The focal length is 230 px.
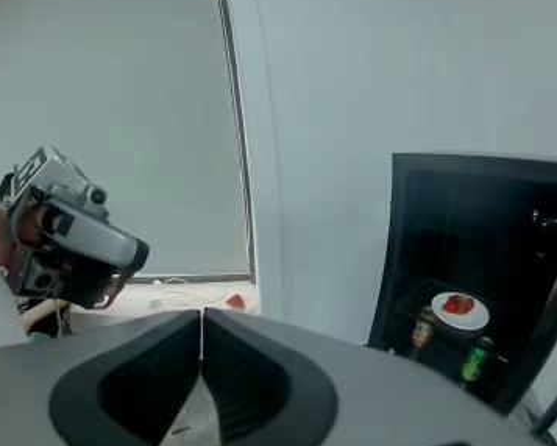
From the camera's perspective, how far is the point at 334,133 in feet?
2.744

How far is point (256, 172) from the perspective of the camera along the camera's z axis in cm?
84.4

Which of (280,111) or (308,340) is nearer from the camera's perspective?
(308,340)

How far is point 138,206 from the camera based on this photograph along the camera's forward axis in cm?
91.0

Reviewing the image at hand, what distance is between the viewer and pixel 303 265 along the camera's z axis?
992 millimetres

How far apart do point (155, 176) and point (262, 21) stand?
2.445 ft

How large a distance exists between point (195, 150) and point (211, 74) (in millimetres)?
313

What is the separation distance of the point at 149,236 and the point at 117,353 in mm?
1052

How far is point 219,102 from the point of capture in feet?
2.691

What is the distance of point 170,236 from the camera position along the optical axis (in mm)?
980

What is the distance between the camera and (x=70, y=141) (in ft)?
2.476

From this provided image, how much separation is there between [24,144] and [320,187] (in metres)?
1.443

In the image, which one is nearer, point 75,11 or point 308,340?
point 308,340

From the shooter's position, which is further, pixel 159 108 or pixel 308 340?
pixel 159 108

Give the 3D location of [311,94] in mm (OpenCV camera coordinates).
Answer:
(133, -446, 782)

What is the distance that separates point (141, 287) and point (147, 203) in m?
0.467

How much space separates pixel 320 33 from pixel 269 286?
998 mm

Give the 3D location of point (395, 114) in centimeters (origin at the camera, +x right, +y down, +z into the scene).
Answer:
(45.9, -39.1, 84.4)

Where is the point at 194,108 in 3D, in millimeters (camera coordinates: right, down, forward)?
(-313, -452, 814)

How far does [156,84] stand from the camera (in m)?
0.758

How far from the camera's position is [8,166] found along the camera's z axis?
706 millimetres
